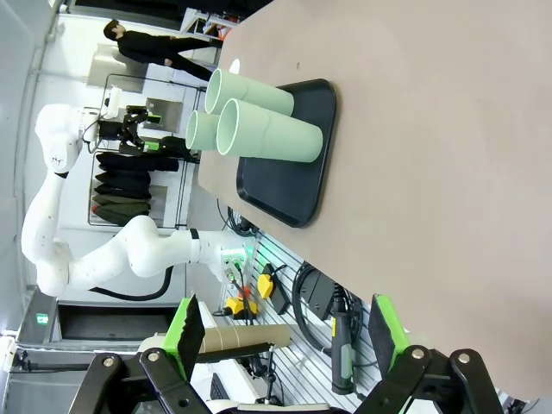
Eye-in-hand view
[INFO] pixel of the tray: <292, 172>
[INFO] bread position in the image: no bread in view
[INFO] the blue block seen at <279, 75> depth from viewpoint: no blue block in view
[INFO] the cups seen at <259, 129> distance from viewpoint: 17.3 in
